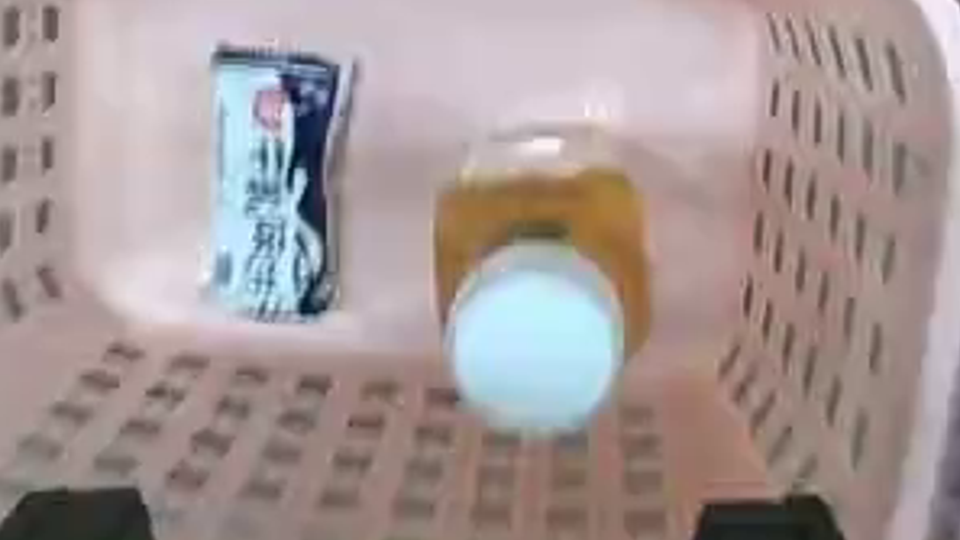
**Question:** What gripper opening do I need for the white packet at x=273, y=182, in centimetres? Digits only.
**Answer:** 4.1

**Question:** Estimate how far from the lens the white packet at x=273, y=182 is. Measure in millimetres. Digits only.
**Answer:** 418

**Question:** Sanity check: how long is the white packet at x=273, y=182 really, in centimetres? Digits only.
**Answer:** 9.1

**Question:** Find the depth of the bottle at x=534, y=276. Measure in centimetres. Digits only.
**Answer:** 27.7

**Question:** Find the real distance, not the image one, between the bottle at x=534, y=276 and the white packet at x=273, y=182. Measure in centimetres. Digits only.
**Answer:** 16.5

